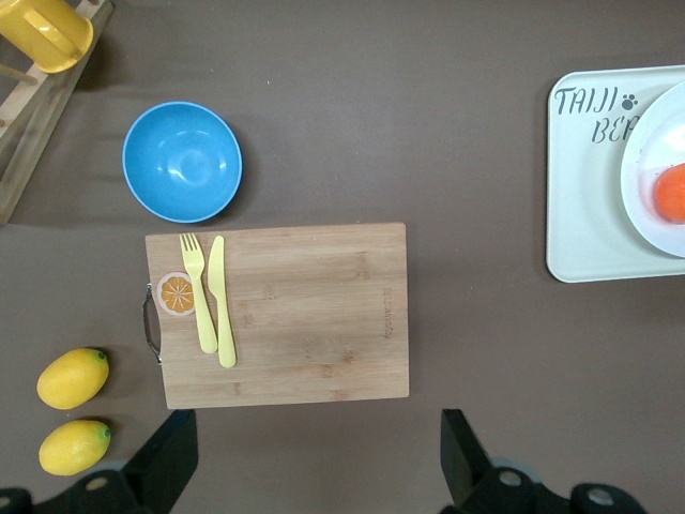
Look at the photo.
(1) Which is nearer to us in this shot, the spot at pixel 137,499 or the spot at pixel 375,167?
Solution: the spot at pixel 137,499
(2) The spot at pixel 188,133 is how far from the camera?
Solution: 491 mm
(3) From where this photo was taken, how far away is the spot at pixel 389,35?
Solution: 502 mm
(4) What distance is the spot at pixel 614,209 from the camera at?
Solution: 543 mm
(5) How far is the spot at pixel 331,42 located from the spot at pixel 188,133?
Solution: 204 mm
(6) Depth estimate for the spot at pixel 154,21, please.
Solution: 490 mm
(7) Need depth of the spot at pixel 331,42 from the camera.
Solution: 501 mm
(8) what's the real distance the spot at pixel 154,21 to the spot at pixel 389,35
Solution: 281 mm
